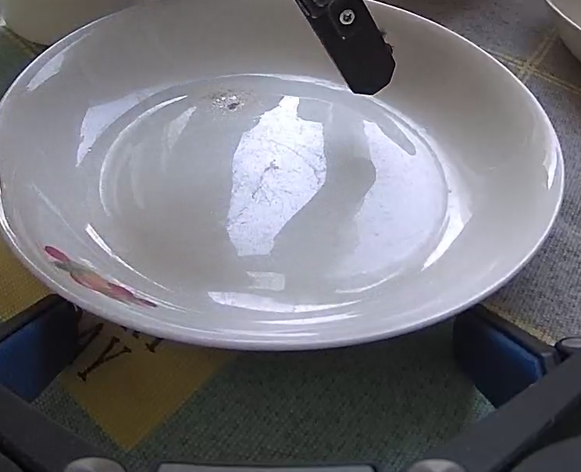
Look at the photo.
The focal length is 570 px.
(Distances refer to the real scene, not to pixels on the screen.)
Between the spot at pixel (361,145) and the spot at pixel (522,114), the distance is 58mm.
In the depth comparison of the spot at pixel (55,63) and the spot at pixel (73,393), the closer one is the spot at pixel (73,393).
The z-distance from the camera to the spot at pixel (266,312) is 148mm.
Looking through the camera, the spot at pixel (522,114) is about 185mm away.
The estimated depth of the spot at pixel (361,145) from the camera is 206mm.
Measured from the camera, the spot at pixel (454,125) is 204mm away.
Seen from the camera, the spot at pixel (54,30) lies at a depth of 236mm.
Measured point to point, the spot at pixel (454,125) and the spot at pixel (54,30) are 178mm apart.
